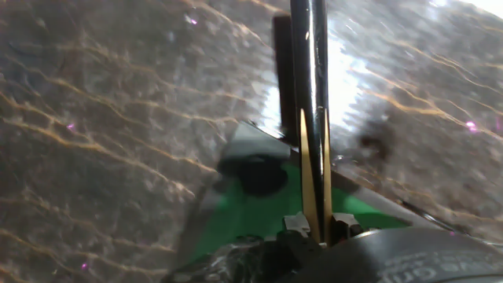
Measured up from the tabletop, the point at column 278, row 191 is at 2.3 inches.
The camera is 12.1 inches above the tabletop.
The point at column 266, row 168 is 2.6 inches above the tabletop.
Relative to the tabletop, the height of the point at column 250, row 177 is 2.6 inches.
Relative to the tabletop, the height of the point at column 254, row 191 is 2.4 inches.
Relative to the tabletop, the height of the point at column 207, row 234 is 2.9 inches.
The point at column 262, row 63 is 0.0 inches above the tabletop.
